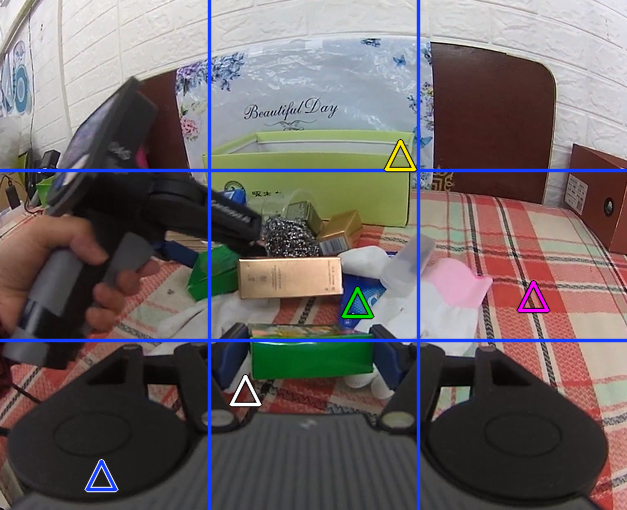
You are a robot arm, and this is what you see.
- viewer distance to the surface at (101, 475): 3 cm
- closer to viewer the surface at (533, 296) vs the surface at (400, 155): the surface at (533, 296)
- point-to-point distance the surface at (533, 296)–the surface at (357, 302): 18 cm
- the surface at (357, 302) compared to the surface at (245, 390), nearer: the surface at (245, 390)
